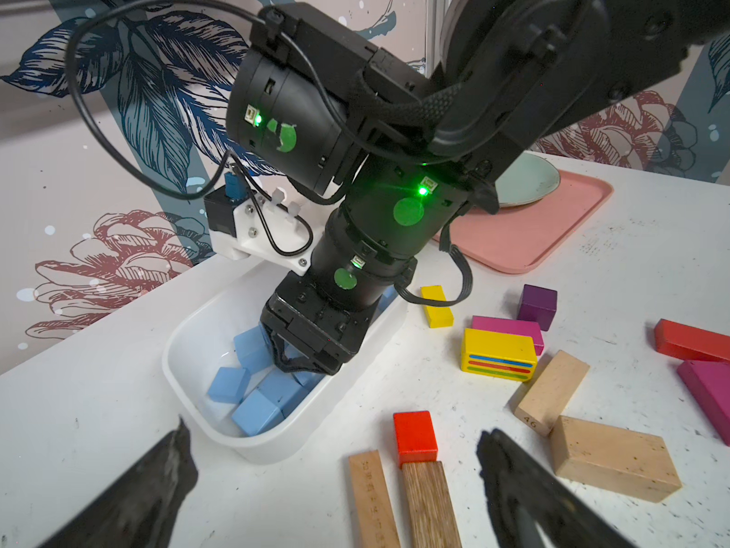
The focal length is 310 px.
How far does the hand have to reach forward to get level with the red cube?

0.092 m.

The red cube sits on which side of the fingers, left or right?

Right.

